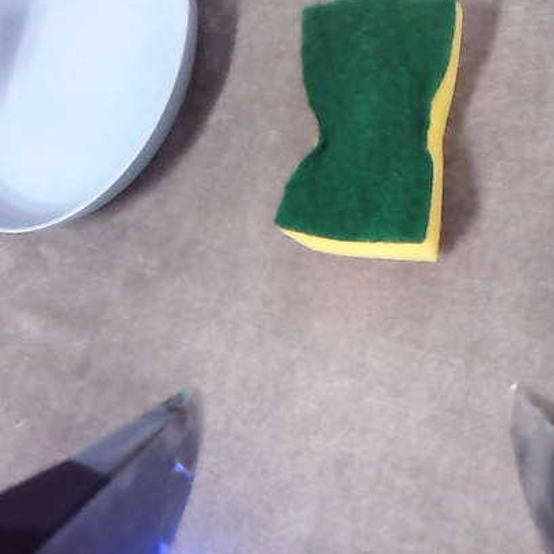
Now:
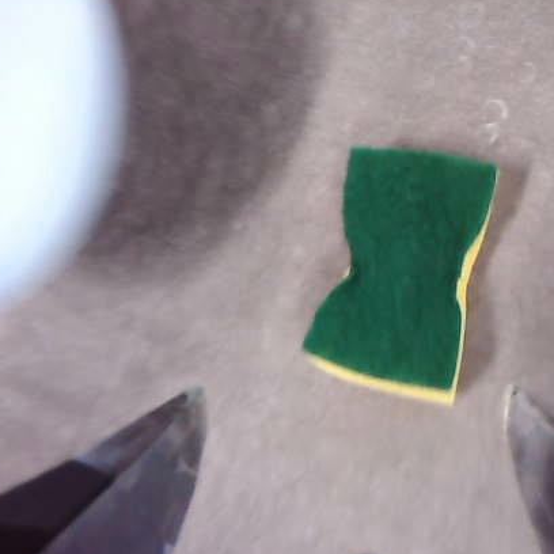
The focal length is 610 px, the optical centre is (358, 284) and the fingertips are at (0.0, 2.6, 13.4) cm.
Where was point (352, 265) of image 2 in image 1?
[320, 134]
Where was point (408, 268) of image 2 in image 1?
[370, 121]
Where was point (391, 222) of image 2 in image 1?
[349, 76]
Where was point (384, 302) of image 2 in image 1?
[350, 161]
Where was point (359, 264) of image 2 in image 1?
[326, 131]
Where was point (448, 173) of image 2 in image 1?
[404, 13]
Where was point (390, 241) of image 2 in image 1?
[350, 97]
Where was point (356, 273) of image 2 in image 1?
[324, 141]
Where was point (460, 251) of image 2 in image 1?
[427, 97]
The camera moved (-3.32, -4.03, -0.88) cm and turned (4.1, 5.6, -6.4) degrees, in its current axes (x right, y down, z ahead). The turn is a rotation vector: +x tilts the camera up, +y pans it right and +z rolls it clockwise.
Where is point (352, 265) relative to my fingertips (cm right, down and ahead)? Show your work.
Same point in image 1: (320, 134)
Lens distortion: small
Without the rotation = (320, 134) rotated by (-4.1, -5.6, 6.4) degrees = (275, 172)
Parallax in y = 172 - 265 = -93 px
Pixels from centre = 172 - 284 = -112 px
Depth = (focal length · move down - pixels from centre · move ahead) / parallax = (610 · (-4.03) - (-112) · (-0.88)) / (-93) = (-2458.3 - 98.56) / (-93) = -2556.86 / (-93) = 27.5 cm
Right of the camera = (x - centre x) · depth / focal length = (352 - 358) · 27.5 / 610 = -0.3 cm
Down from the camera = (y - centre y) · depth / focal length = (265 - 284) · 27.5 / 610 = -0.9 cm
Offset = (right, down, depth) - fingertips = (-0.3, -0.9, 27.5) - (0.0, 2.6, 13.4) = (-0.3, -3.5, 14.1) cm
Would closing now pinch that exact spot? no
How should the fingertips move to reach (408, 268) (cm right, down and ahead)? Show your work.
Same point in image 1: (370, 121)
Lens distortion: small
Without the rotation = (370, 121) rotated by (-4.1, -5.6, 6.4) degrees = (326, 166)
Parallax in y = 166 - 268 = -102 px
Pixels from centre = 166 - 284 = -118 px
Depth = (focal length · move down - pixels from centre · move ahead) / parallax = (610 · (-4.03) - (-118) · (-0.88)) / (-102) = (-2458.3 - 103.84) / (-102) = -2562.14 / (-102) = 25.1 cm
Right of the camera = (x - centre x) · depth / focal length = (408 - 358) · 25.1 / 610 = 2.1 cm
Down from the camera = (y - centre y) · depth / focal length = (268 - 284) · 25.1 / 610 = -0.7 cm
Offset = (right, down, depth) - fingertips = (2.1, -0.7, 25.1) - (0.0, 2.6, 13.4) = (2.1, -3.3, 11.7) cm
Would closing now pinch that exact spot? no
